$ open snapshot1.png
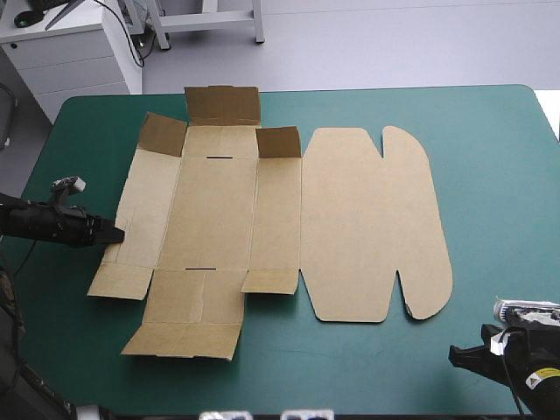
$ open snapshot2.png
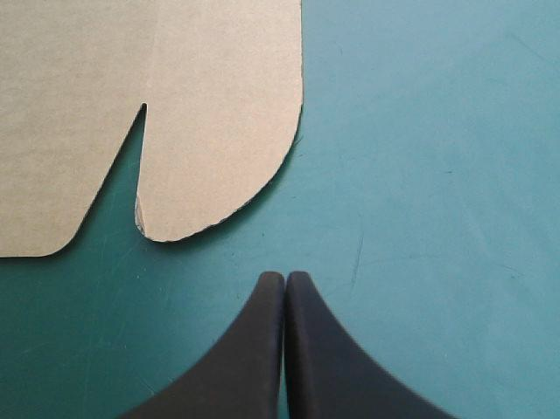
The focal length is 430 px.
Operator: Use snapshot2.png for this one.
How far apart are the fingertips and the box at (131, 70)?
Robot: 22.2 cm
